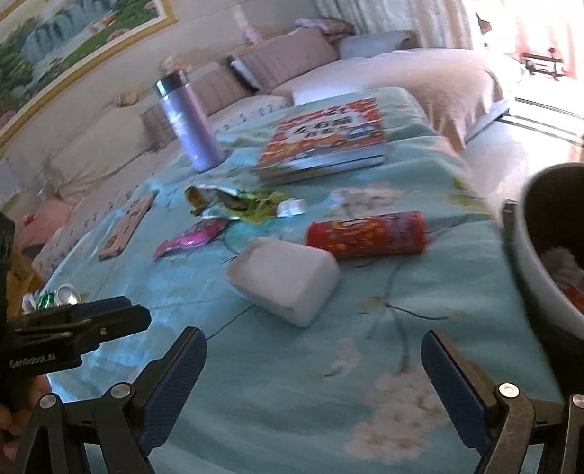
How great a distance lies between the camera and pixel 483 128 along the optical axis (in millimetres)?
1219

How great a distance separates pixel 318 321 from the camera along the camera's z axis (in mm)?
191

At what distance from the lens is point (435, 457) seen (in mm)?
95

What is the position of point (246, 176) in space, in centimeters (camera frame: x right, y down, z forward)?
(-6.5, -8.6, 40.5)

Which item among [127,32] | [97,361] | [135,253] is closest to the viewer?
[97,361]

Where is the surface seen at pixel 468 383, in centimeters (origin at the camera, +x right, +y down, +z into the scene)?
(5.2, 4.4, 6.7)

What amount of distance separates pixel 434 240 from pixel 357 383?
4.69 inches

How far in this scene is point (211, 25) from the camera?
1.82m

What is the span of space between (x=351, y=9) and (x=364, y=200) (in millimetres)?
2512

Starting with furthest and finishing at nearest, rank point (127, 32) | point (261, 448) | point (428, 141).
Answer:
point (127, 32) → point (428, 141) → point (261, 448)

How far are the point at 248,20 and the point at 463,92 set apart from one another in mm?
1915

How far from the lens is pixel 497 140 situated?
1102 millimetres

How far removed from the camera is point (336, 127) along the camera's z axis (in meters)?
0.36

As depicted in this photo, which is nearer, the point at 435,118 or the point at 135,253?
the point at 135,253

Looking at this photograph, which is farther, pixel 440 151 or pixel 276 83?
pixel 276 83

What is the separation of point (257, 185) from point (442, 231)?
240 mm

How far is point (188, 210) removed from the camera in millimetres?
406

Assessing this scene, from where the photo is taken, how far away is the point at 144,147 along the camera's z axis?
1779 mm

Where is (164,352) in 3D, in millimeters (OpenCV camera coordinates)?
(-111, 97, 219)

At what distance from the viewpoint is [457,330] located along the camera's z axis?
139 millimetres

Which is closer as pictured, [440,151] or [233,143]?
[440,151]

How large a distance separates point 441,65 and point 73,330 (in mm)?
1463

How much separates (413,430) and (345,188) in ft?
0.77
